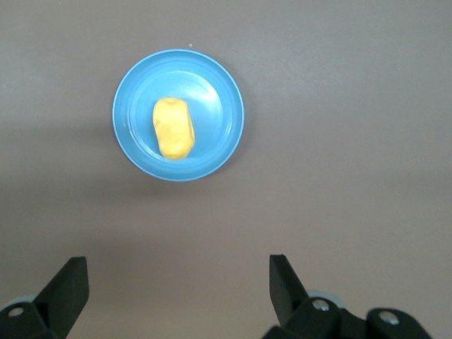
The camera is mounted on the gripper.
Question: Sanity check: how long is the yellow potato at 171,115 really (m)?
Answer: approximately 0.091 meters

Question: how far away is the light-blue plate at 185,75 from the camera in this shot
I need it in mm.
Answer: approximately 468 millimeters

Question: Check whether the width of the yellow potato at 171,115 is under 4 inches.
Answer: yes

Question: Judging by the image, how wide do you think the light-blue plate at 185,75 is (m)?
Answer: approximately 0.196 meters

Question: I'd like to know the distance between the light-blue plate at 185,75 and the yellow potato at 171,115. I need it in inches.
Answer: approximately 2.9 inches

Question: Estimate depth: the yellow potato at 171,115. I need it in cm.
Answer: approximately 43.5 centimeters

